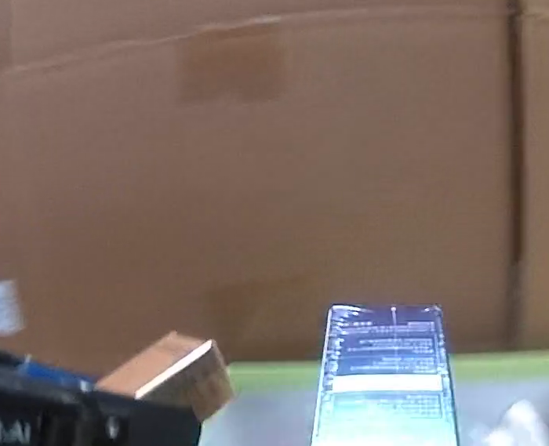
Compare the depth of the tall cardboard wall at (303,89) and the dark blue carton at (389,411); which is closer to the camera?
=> The dark blue carton.
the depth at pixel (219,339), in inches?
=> Roughly 14.9 inches.
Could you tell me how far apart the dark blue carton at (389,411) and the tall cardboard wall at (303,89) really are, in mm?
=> Roughly 240 millimeters.
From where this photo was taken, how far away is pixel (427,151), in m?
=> Roughly 0.332 meters.
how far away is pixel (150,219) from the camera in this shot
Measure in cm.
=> Roughly 37.2 centimeters.
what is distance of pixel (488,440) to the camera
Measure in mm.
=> Roughly 319 millimeters.
